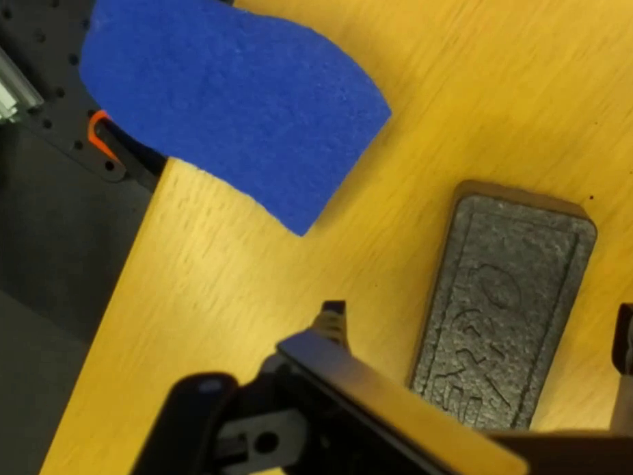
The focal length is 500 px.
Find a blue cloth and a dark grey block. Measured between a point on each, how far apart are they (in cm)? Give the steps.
Blue cloth: pixel (236, 95), depth ≈ 17.9 cm
Dark grey block: pixel (495, 307), depth ≈ 18.7 cm
Difference across the image ≈ 12.1 cm
Depth difference = 18.7 - 17.9 = 0.8 cm
Straight-line distance = sqrt(difference across the image^2 + depth difference^2) = sqrt(12.1^2 + 0.8^2) = 12.1 cm
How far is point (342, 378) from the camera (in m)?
0.103
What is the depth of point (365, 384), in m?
0.100
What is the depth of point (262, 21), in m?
0.173
